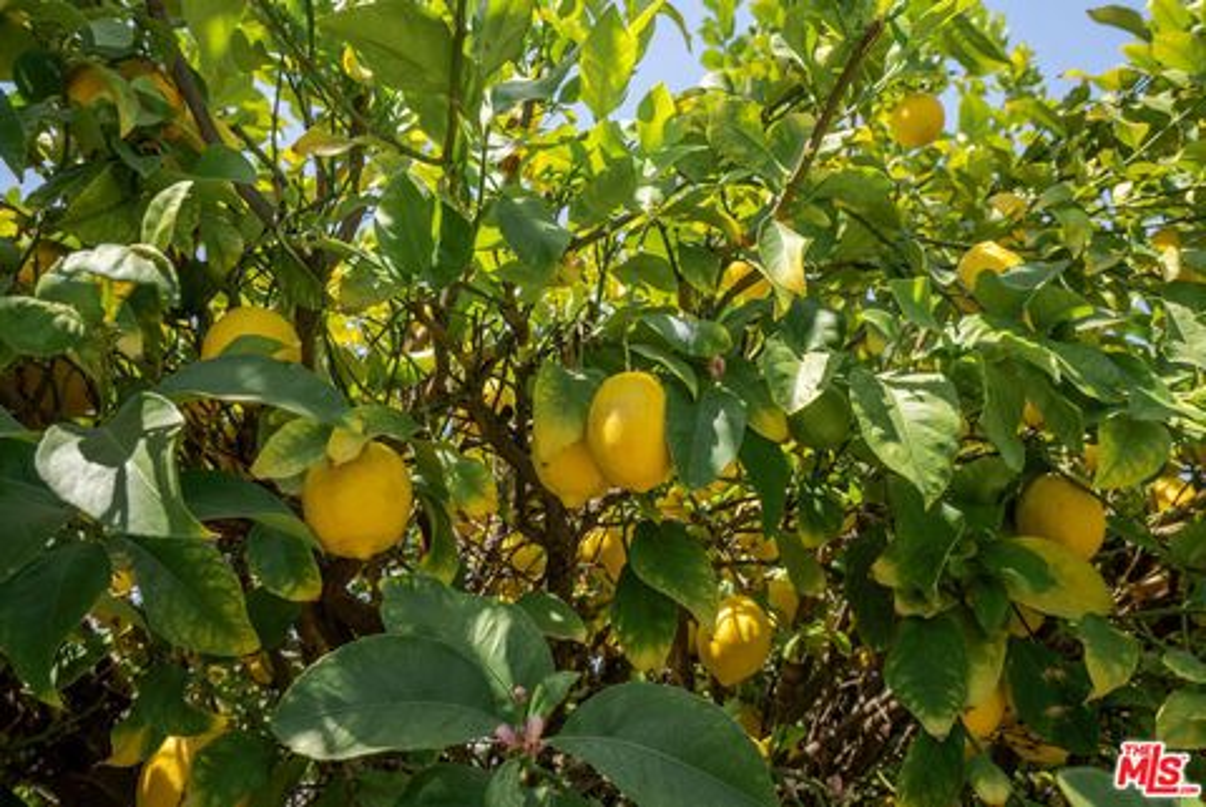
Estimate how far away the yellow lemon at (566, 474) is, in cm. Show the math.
Edges: (557, 450), (586, 504)
Real size: about 6.1 cm
Size in pixels = sqrt((586 - 557)^2 + (504 - 450)^2) = 61 px
Focal length: about 1080 px
Depth = focal length * real size / size in pixels = 1080 * 6.1 / 61 = 108.0 cm
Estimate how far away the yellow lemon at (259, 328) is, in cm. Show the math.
Edges: (203, 338), (300, 342)
Real size: about 9.4 cm
Size in pixels = sqrt((300 - 203)^2 + (342 - 338)^2) = 97 px
Depth = focal length * real size / size in pixels = 1080 * 9.4 / 97 = 104.7 cm
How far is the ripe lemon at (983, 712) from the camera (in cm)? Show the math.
Edges: (967, 731), (1007, 701)
Real size: about 5.8 cm
Size in pixels = sqrt((1007 - 967)^2 + (731 - 701)^2) = 50 px
Depth = focal length * real size / size in pixels = 1080 * 5.8 / 50 = 125.3 cm
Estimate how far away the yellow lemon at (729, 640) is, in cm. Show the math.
Edges: (766, 613), (708, 670)
Real size: about 11.1 cm
Size in pixels = sqrt((766 - 708)^2 + (670 - 613)^2) = 81 px
Depth = focal length * real size / size in pixels = 1080 * 11.1 / 81 = 148.0 cm
